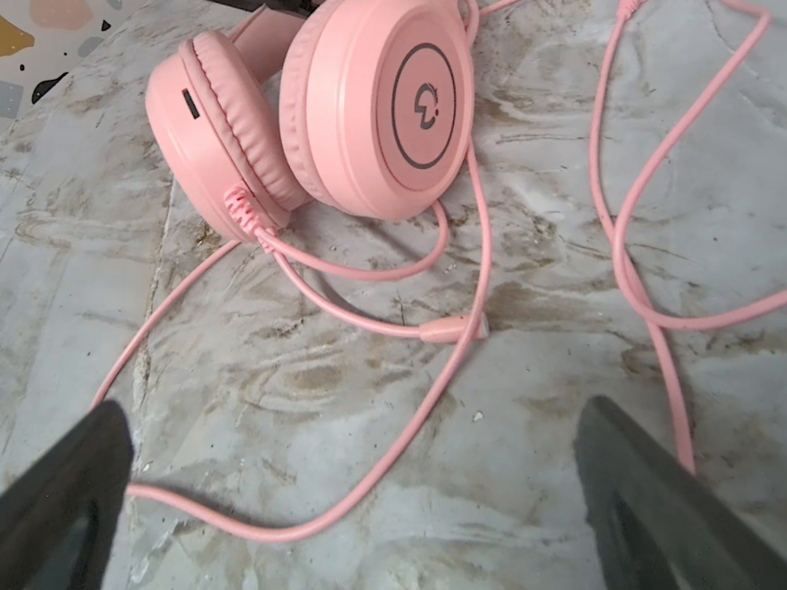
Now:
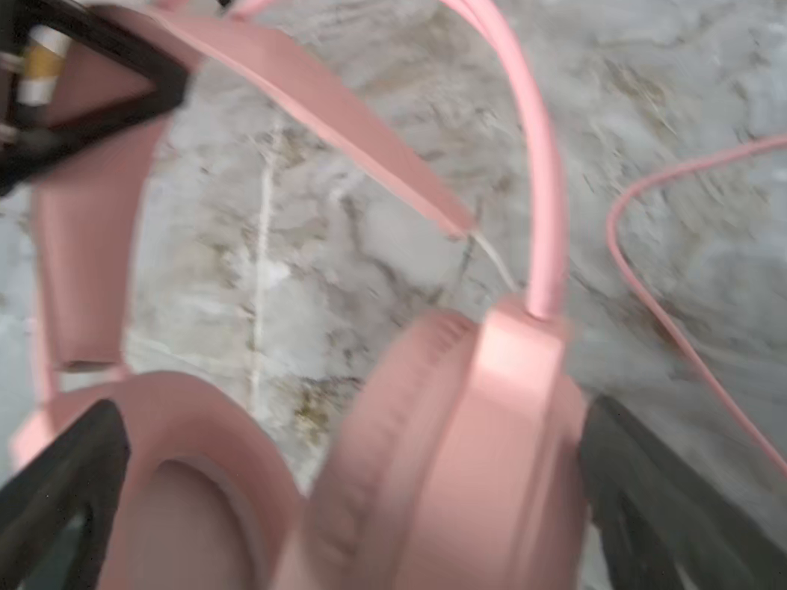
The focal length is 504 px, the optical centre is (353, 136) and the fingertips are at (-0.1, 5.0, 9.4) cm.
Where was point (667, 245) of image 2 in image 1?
[505, 53]
